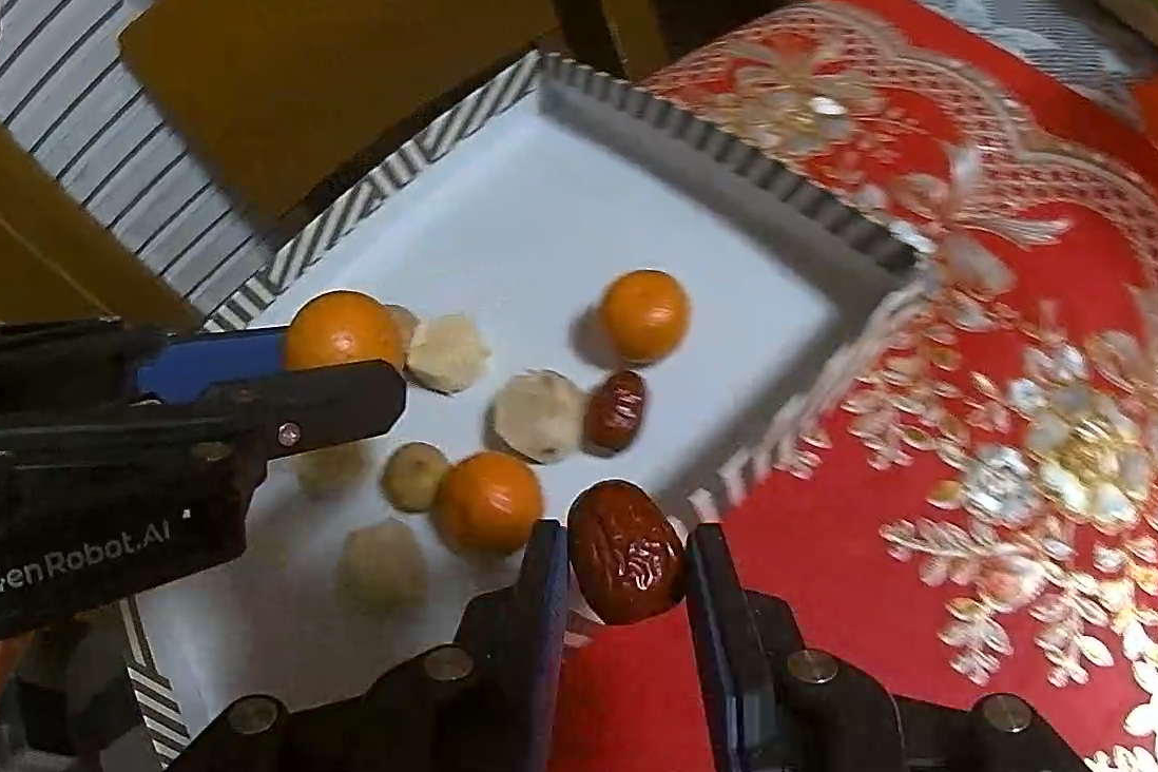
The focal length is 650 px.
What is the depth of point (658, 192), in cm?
27.7
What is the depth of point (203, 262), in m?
0.636
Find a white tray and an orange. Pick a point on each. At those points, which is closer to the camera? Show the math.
White tray: at (591, 180), depth ≈ 29.2 cm
Orange: at (643, 309), depth ≈ 21.8 cm
Compare the depths: 21.8 < 29.2
Closer: orange
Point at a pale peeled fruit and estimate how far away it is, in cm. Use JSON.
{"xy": [538, 409], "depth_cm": 21.7}
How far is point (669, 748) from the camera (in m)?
0.173
